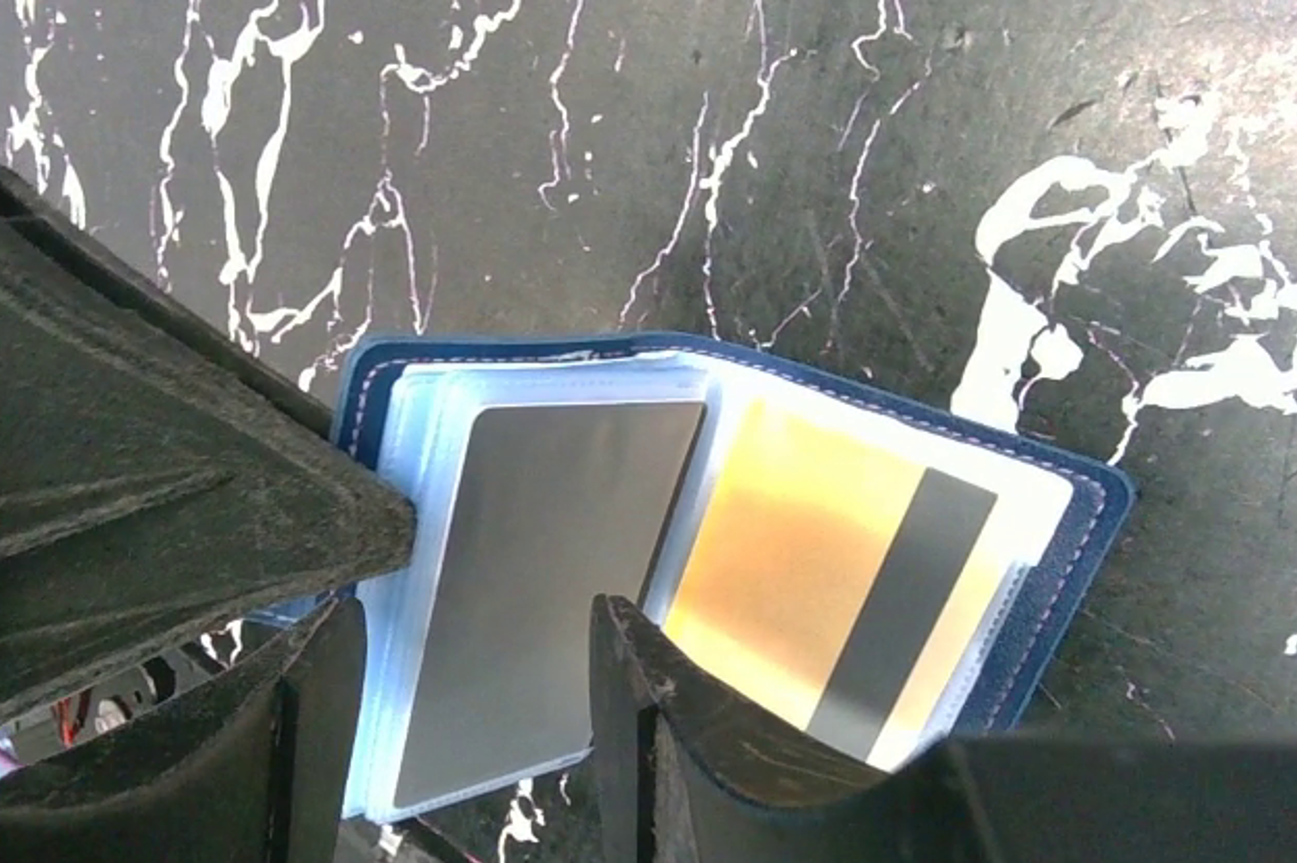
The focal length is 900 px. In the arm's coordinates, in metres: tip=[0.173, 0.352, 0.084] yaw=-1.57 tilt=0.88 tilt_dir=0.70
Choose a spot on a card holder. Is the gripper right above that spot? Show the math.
Card holder: at (856, 540)
Spot straight below the gripper: (525, 589)
Offset right in the image ~ 0.043 m
Offset up in the image ~ 0.006 m
Image right, in the arm's axes = (cos(yaw), sin(yaw)) = (cos(-1.57), sin(-1.57)) = (0.001, -1.000)
Image up, in the arm's axes = (-sin(yaw), cos(yaw)) = (1.000, 0.001)
Move = offset right * image right + offset up * image up = 0.043 * (0.001, -1.000) + 0.006 * (1.000, 0.001) = (0.006, -0.043) m
Target = tip + move = (0.173, 0.352) + (0.006, -0.043) = (0.179, 0.309) m
Distance to move = sqrt(0.006**2 + (-0.043)**2) = 0.043 m
Lined up (within 0.02 m)? 0.043 >= 0.02, so no
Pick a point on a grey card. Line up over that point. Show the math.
Grey card: at (573, 467)
Spot straight below the gripper: (525, 589)
Offset right in the image ~ 0.005 m
Offset up in the image ~ 0.022 m
Image right, in the arm's axes = (cos(yaw), sin(yaw)) = (cos(-1.57), sin(-1.57)) = (0.001, -1.000)
Image up, in the arm's axes = (-sin(yaw), cos(yaw)) = (1.000, 0.001)
Move = offset right * image right + offset up * image up = 0.005 * (0.001, -1.000) + 0.022 * (1.000, 0.001) = (0.022, -0.005) m
Target = tip + move = (0.173, 0.352) + (0.022, -0.005) = (0.195, 0.347) m
Distance to move = sqrt(0.022**2 + (-0.005)**2) = 0.023 m
Lined up already (within 0.02 m)? 0.023 >= 0.02, so no
